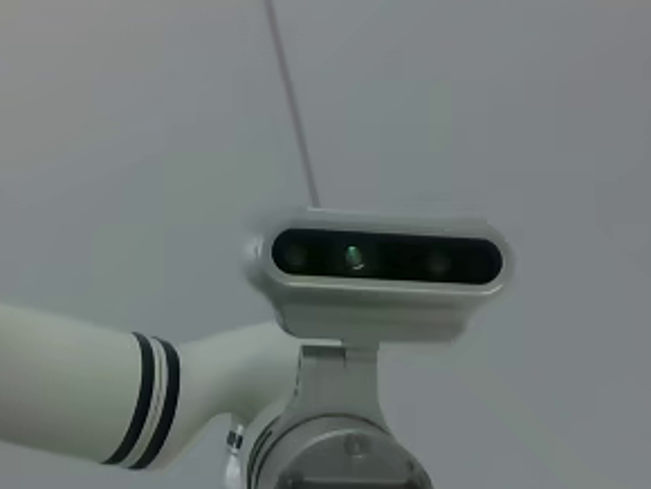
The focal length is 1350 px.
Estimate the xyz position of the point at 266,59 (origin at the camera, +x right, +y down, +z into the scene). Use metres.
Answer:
(-0.038, -0.119, 0.884)

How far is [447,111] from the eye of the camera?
893 mm

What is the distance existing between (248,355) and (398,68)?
36.0 cm

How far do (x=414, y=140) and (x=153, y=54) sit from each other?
17.6cm

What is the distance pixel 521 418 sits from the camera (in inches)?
35.44

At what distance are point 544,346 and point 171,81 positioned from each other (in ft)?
0.982

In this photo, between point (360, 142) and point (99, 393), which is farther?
point (360, 142)

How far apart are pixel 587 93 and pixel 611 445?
0.234 m

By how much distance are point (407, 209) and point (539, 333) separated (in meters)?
0.121

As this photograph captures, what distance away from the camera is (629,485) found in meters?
0.906

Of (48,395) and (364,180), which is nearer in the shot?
(48,395)

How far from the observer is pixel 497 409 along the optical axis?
899 millimetres

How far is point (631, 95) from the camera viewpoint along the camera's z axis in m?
0.903

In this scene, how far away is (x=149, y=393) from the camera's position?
0.546m

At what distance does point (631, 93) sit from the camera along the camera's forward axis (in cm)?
90.3

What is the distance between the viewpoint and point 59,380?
1.706ft

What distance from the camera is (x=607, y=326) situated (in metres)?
0.904

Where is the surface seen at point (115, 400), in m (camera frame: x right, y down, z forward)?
(-0.083, 0.062, 0.535)

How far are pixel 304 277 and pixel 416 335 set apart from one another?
0.186ft

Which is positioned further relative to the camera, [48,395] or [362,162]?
[362,162]

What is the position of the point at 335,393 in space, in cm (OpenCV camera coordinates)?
(0.4, 5.5, 49.7)
